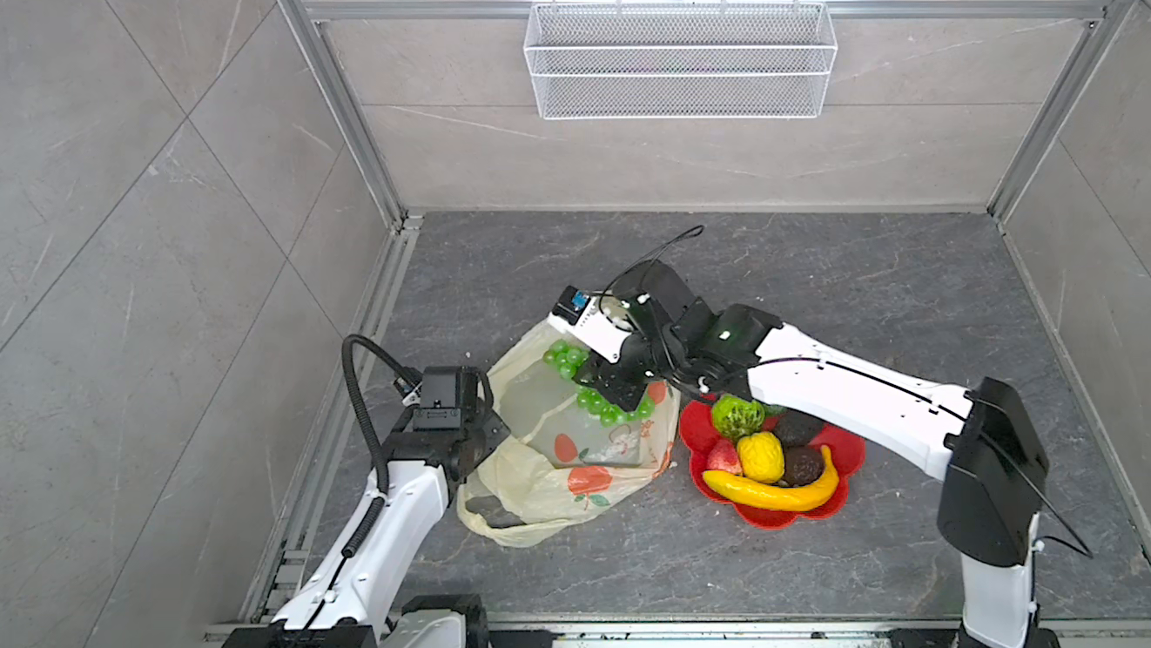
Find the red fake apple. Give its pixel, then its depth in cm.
(723, 456), 86.3 cm
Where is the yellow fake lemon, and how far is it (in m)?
(761, 455), 0.858 m
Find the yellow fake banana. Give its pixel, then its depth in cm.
(797, 499), 81.2 cm
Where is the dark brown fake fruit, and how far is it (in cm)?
(803, 465), 85.2 cm
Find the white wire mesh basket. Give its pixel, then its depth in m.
(618, 55), 0.921 m
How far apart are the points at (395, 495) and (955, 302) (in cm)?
92.9
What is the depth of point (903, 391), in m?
0.515
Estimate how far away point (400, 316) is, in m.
1.081
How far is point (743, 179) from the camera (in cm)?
121.7
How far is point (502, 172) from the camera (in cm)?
120.1
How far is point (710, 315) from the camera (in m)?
0.647
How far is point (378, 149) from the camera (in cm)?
115.7
